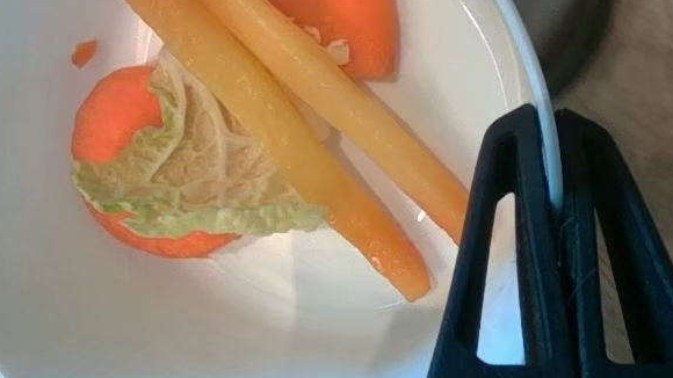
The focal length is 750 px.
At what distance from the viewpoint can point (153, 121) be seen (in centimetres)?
15.1

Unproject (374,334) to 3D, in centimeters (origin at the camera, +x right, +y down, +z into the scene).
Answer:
(0.8, 3.1, 15.9)

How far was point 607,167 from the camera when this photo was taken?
10.5 centimetres

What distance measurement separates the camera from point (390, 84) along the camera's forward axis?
0.147m

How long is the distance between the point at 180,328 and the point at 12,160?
46 millimetres

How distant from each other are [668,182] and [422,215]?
43.7 centimetres

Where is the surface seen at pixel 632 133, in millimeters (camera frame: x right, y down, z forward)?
(222, -41, 528)

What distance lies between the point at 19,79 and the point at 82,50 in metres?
0.013

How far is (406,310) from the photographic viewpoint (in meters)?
0.159

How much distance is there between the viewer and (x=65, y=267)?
0.161 metres

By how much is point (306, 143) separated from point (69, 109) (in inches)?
2.12

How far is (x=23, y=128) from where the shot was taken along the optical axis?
157 mm

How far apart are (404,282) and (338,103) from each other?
0.038 metres

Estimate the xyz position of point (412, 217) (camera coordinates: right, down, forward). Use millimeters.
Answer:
(15, 6, 149)

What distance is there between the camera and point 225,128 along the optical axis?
0.479ft

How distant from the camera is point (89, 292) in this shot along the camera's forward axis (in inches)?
6.37

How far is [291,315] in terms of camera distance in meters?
0.168

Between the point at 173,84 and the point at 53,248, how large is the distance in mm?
42
